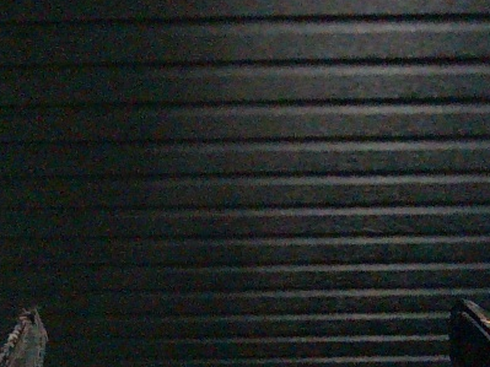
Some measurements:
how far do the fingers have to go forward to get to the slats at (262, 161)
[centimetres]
20.6 centimeters

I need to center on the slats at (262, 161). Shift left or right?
Right

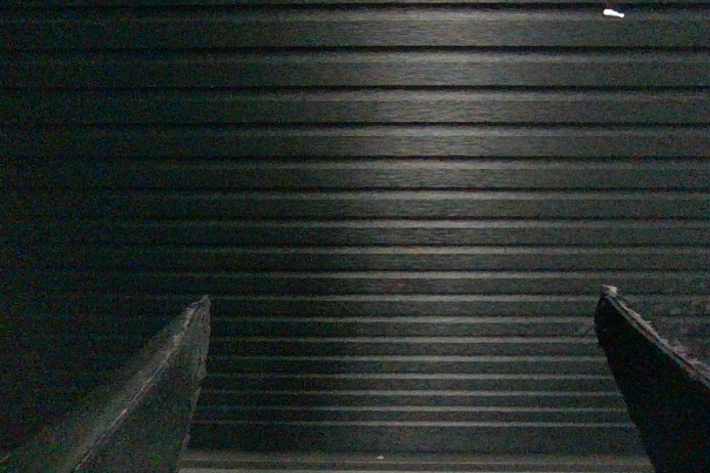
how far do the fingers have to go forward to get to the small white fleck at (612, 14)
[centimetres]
19.9 centimeters

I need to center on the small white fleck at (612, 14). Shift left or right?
Right

